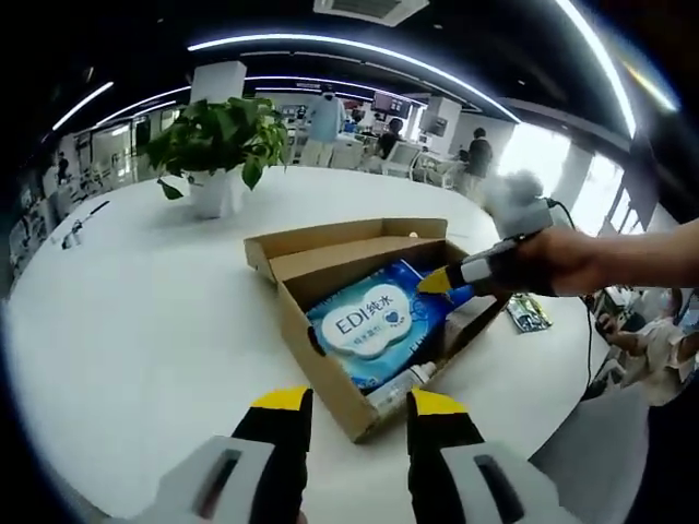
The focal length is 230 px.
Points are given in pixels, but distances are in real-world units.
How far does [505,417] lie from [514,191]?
28.0 centimetres

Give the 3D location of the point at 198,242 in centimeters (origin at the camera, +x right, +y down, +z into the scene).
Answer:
(-33.0, -8.3, 38.0)

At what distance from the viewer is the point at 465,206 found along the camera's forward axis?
0.980 metres

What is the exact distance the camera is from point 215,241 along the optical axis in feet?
1.291

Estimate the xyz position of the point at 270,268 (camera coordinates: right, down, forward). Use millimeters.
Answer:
(-91, -16, 221)

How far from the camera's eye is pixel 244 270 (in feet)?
1.150

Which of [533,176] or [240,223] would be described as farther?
[240,223]

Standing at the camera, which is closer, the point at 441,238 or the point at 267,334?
the point at 267,334

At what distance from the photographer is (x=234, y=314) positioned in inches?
10.99

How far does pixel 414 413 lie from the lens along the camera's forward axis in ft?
0.281

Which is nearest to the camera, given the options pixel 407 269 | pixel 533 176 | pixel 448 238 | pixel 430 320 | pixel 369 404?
pixel 369 404

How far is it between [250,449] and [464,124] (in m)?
6.111

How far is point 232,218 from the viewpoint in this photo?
47.2 cm

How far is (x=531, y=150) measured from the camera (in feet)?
10.076

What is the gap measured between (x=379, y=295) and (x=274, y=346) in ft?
0.471

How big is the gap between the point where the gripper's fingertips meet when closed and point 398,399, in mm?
110

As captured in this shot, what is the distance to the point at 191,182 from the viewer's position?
0.359 m

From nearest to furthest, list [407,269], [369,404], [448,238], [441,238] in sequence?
[369,404], [407,269], [441,238], [448,238]

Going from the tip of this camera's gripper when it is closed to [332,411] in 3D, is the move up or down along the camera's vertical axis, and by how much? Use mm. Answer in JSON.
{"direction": "down", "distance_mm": 75}

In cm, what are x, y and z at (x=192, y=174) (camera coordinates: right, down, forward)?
(-35.0, -22.9, 34.6)

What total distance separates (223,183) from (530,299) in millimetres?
774

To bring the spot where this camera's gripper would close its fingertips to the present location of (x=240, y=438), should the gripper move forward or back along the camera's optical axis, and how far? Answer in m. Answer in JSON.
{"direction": "back", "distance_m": 0.071}

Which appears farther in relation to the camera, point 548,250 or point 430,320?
point 430,320

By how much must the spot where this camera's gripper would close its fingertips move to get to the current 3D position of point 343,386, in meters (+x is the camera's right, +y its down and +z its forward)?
(-0.011, 0.030, 0.043)

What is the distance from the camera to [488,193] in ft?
0.694

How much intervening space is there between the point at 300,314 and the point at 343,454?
0.472 feet

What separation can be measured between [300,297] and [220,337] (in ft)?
0.405
